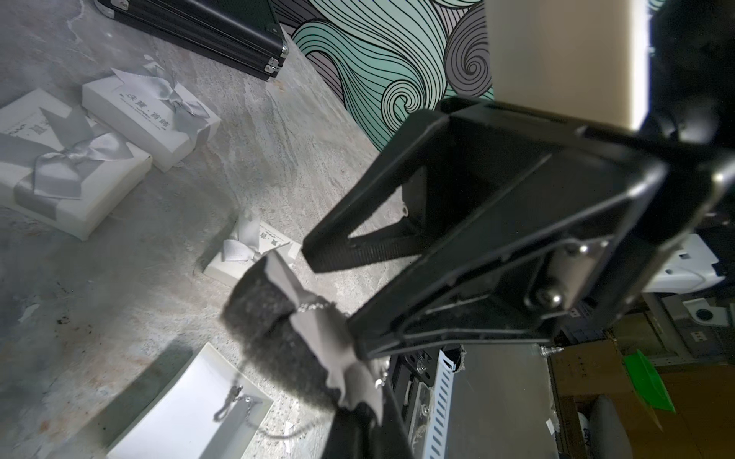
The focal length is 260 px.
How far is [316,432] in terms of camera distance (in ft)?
0.819

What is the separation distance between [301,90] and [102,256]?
390mm

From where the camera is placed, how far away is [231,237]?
25.7cm

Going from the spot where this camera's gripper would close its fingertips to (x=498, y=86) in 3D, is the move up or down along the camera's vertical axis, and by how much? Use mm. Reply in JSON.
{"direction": "up", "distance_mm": 107}

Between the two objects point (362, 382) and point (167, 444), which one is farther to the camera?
point (167, 444)

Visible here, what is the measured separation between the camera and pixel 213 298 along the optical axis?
240mm

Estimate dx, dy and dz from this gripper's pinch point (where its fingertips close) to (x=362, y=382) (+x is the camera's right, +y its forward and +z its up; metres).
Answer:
(0.000, -0.016, 0.008)

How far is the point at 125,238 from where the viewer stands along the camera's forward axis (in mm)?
214

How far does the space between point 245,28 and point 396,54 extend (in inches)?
12.25

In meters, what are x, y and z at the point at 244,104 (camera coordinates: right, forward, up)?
(-0.167, 0.364, 0.171)

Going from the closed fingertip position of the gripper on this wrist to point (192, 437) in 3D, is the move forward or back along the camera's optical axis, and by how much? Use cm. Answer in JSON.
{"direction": "forward", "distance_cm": 9.7}

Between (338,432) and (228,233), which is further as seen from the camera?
(228,233)

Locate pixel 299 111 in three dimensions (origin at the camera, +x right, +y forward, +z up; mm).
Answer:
(-109, 443, 197)

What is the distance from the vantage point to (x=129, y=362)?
0.187 m

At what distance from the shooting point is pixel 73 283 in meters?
0.184

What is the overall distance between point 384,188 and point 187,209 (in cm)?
23.7

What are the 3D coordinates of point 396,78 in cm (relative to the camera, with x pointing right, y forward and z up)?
(7.2, 55.6, 31.6)

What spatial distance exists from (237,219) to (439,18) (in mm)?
498

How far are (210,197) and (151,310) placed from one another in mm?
118

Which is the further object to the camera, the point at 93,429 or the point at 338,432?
the point at 93,429

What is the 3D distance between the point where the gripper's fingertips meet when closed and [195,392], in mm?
182

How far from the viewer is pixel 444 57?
0.506 m

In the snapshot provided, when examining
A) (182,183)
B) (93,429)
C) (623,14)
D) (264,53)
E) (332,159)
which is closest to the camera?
(623,14)

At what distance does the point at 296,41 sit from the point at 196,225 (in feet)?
1.713

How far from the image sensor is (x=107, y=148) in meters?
0.192

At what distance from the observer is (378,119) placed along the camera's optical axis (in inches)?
24.30

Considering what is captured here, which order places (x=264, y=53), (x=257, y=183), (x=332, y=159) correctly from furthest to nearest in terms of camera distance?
1. (x=332, y=159)
2. (x=264, y=53)
3. (x=257, y=183)
